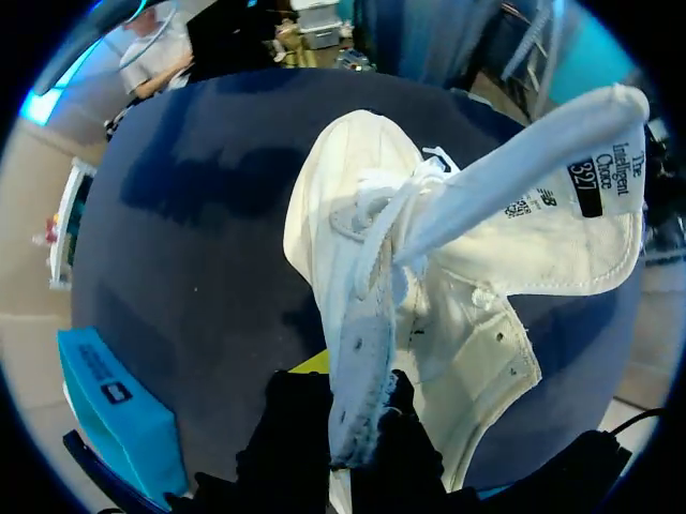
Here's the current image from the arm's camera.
Guess how far the point at (263,288) is from the lens.
About 25.3 centimeters.
Guess how far the point at (494,115) is from the lens.
About 24.4 centimeters.
Guess how far the point at (183,109) is from the lens.
About 31.0 centimeters.
Guess how far the point at (227,100) is from the lens.
About 29.5 centimeters.
Guess how far the point at (245,411) is from the lens.
About 23.9 centimeters.
Guess how far the point at (308,149) is from the lens.
About 26.5 centimeters.
What is the distance between the camera and the point at (183,212)?
About 27.8 centimeters.
